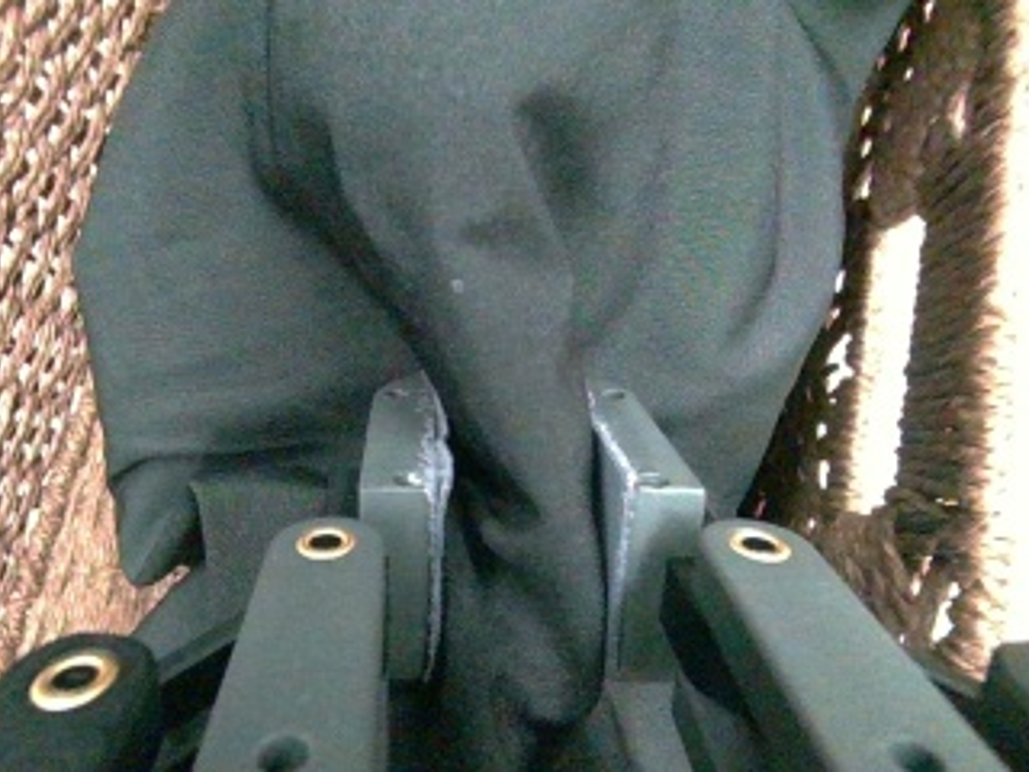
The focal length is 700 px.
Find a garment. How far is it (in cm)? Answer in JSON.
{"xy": [487, 191], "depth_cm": 8.0}
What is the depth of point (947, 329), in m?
0.14
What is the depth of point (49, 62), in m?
0.22
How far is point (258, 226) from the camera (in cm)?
10.5
